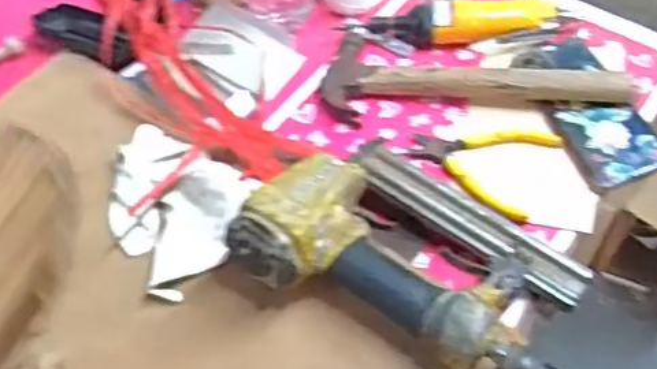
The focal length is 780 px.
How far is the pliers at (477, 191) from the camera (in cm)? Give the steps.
Opposite edges: (413, 148), (562, 147)
Physical size across the line of sight ≈ 12.9 cm
Size in the image = √((562 - 413)² + (148 - 147)²) = 149 px
Distance = focal length × physical size / size in the image = 780 × 12.9 / 149 = 67.5 cm
